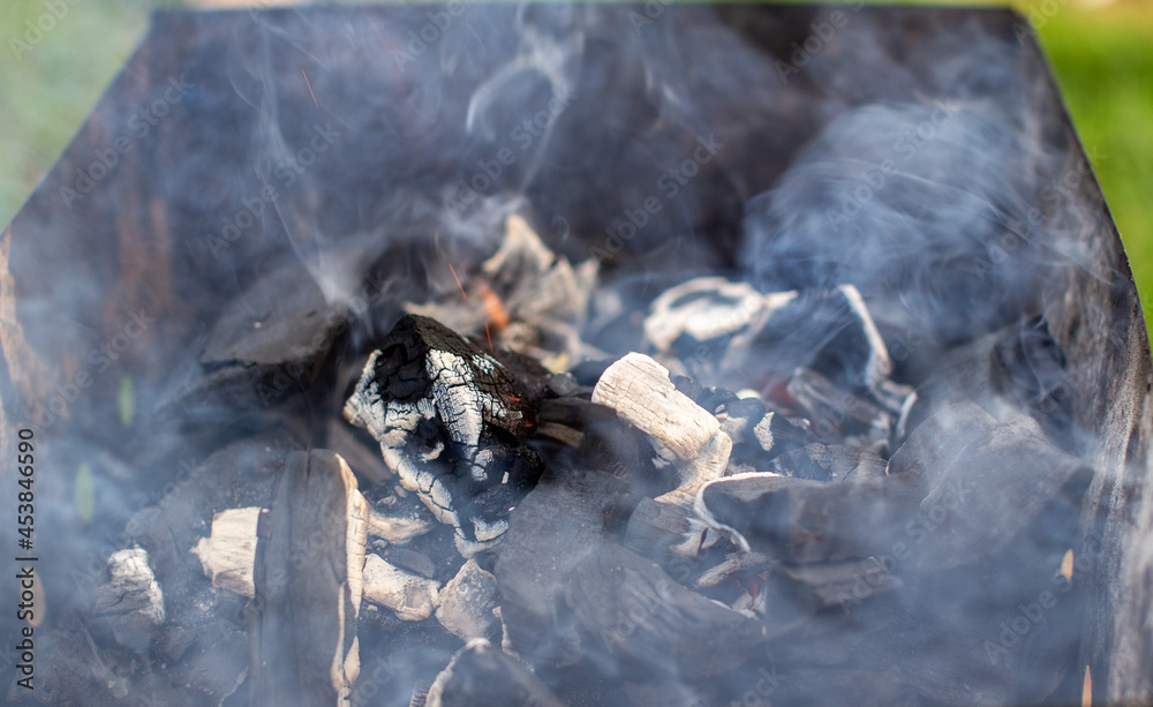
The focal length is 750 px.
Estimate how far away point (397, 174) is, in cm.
30.7
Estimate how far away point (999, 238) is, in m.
0.274
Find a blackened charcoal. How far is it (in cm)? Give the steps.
Pixel: (453, 423)
Edge pixels: (396, 326), (506, 525)
Apparent size = √((506 − 396)² + (525 − 326)²) = 227 px
True size ≈ 6.5 cm
Depth = focal length × true size ÷ apparent size = 750 × 6.5 ÷ 227 = 21.5 cm
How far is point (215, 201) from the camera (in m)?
0.280
